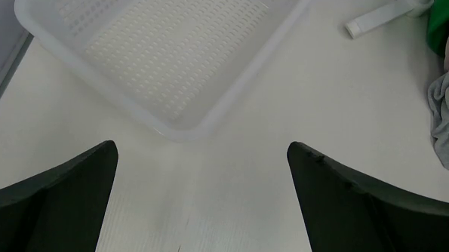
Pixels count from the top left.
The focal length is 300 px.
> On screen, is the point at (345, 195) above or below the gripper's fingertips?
The point at (345, 195) appears below the gripper's fingertips in the frame.
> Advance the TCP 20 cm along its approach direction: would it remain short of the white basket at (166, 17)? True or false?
true
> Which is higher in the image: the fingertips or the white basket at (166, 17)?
The white basket at (166, 17) is higher in the image.
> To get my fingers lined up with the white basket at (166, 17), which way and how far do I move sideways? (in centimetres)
Looks like 7 cm left.
